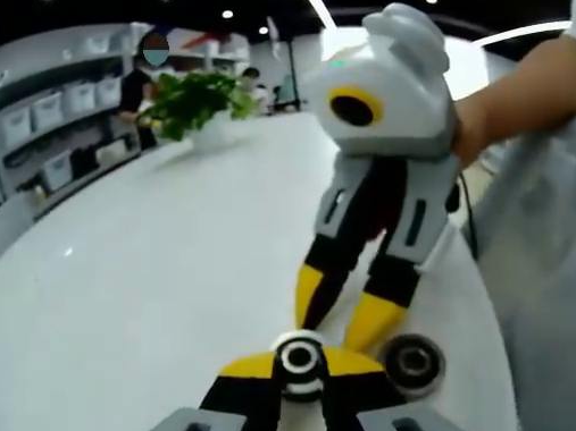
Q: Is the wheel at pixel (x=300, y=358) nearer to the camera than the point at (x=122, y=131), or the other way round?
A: The wheel at pixel (x=300, y=358) is in front.
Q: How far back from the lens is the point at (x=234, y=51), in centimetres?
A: Somewhere near 338.1 centimetres.
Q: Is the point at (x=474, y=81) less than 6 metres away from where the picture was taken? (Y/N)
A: Y
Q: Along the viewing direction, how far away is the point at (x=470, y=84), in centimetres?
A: Depth: 328.1 centimetres.
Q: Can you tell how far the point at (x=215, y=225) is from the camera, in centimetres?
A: 29.9 centimetres, roughly.
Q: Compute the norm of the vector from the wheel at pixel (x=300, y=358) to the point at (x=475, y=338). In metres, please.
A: ~0.127 metres
